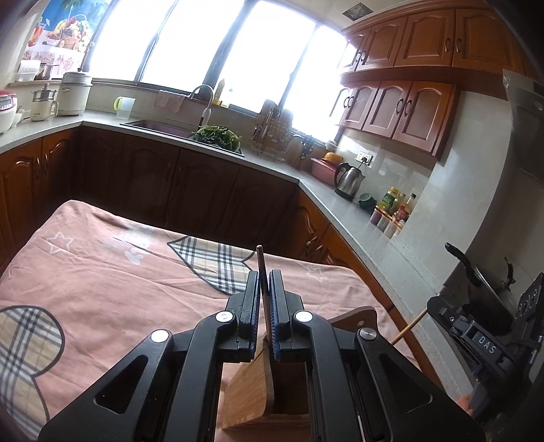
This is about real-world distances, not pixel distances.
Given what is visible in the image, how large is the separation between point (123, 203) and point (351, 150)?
1.828 metres

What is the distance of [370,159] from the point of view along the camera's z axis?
4.650 feet

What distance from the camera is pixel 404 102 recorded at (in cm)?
80.8

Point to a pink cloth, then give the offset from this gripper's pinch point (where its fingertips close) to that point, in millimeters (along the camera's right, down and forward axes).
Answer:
(102, 272), offset (-253, 44, 126)

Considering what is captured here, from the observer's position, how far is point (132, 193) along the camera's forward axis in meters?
1.093

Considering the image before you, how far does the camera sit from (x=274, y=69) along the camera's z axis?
4.921 ft

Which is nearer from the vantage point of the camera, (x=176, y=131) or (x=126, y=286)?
(x=126, y=286)

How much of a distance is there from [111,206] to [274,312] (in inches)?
55.23

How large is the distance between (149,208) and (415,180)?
1.625 meters

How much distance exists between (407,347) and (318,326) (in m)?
0.491

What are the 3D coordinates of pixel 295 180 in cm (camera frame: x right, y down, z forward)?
(19.9, -25.7, 122.7)

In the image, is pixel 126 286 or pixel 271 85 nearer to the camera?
pixel 126 286

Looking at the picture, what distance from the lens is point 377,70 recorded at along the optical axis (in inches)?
35.36

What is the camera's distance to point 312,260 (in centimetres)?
91.3

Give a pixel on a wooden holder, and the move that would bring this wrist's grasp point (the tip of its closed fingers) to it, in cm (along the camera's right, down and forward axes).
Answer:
[251, 394], offset (-0.8, 9.9, -0.8)

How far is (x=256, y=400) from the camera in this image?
109 millimetres

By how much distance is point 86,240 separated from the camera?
286 mm

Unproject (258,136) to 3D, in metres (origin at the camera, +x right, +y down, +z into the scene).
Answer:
(-0.024, -0.621, 1.415)

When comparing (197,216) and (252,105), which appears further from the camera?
(252,105)
